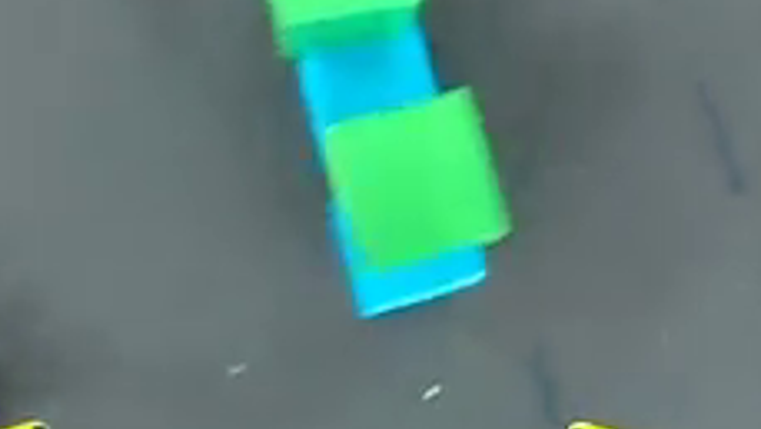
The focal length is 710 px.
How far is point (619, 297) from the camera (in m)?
0.191
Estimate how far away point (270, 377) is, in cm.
18.7
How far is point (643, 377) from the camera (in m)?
0.189
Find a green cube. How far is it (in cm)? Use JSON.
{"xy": [413, 171], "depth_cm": 13.3}
